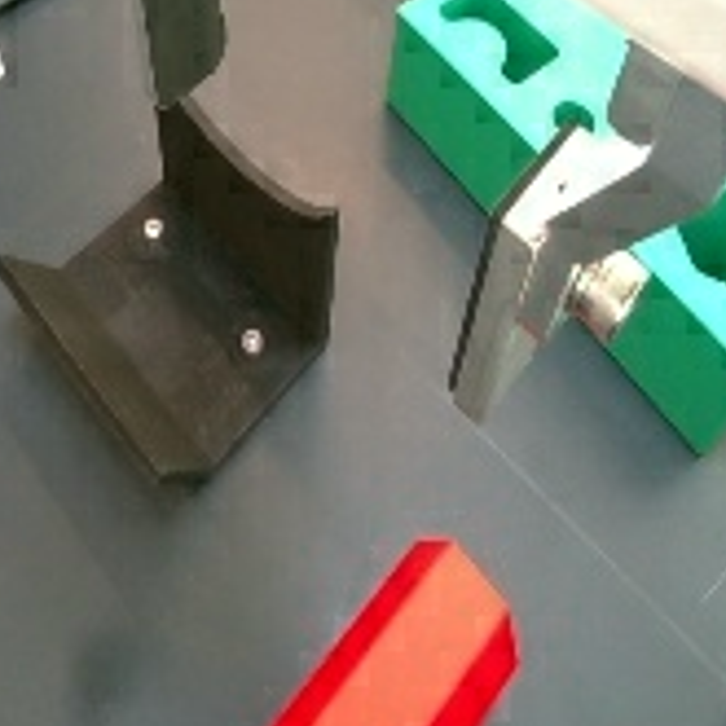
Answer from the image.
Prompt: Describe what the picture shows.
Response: A black cradle-like holder with two screws, a green block with cutouts and a red faceted object are on a grey surface, with gripper parts in view.

Prompt: What's the camera depth reading for the surface at x=618, y=349? Reply in plain English.
Response: The surface at x=618, y=349 sits 355 millimetres from the camera.

Prompt: the depth at the surface at x=261, y=552? Reply in plain English.
Response: The surface at x=261, y=552 is at a depth of 296 millimetres.

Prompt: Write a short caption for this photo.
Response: Coloured parts on a grey work surface

Prompt: Can you tell me whether the surface at x=305, y=195 or the point at x=684, y=345 is closer to the camera? Reply in plain English.
Response: Looking at the surface at x=305, y=195 and the point at x=684, y=345, the camera sits closer to the point at x=684, y=345.

Prompt: Guess how far the fixture at x=178, y=323 is from the lens. Reply in plain English.
Response: The picture puts the fixture at x=178, y=323 at a depth of 332 millimetres.

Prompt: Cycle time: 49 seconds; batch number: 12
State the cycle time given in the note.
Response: The cycle time is 49 seconds.

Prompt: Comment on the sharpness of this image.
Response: The image is somewhat soft and low in resolution, though the main shapes are still clear.

